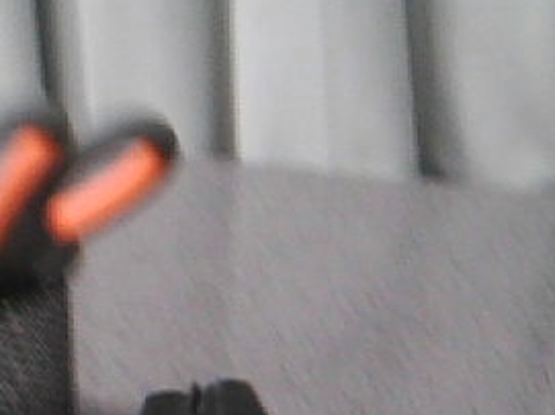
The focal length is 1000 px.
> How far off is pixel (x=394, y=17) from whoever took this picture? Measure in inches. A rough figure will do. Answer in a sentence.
In camera coordinates, pixel (x=394, y=17) has a depth of 26 inches.
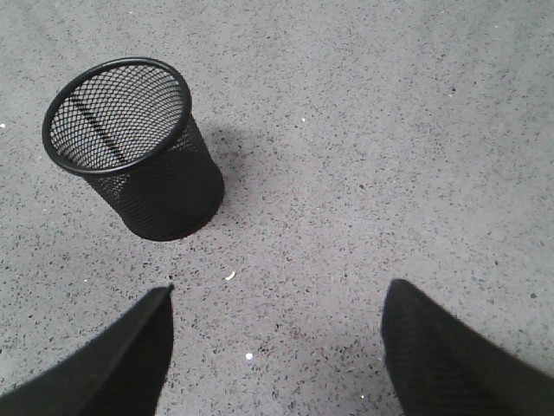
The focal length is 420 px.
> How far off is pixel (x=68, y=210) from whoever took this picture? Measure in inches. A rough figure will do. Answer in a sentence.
In camera coordinates, pixel (x=68, y=210) has a depth of 13 inches.
